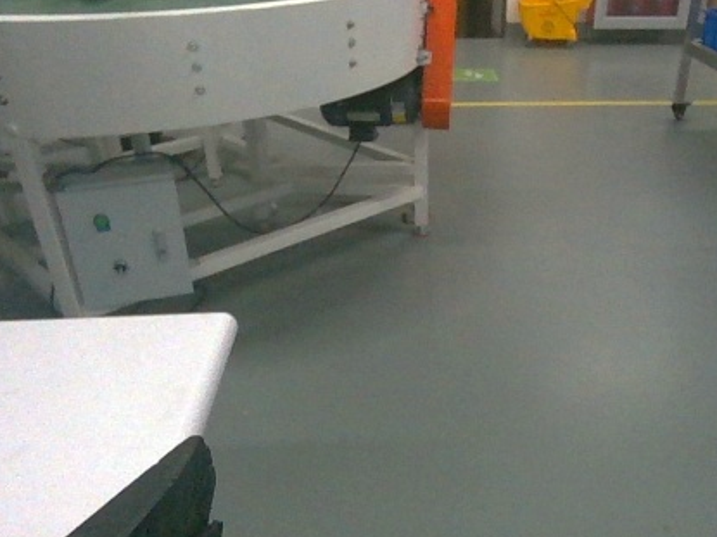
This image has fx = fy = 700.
Of the pair the surface at 413,45 and the white worktop located at 16,446, the one farther out is the surface at 413,45.
The real-world distance between the white worktop located at 16,446 and the surface at 152,392 is approximately 9 cm.
Along the camera's viewing axis, the surface at 431,28 is 204 cm out.
The surface at 424,78 sits 206 cm from the camera.
Between the surface at 11,256 and the surface at 424,216, the one more in the foreground is the surface at 11,256.
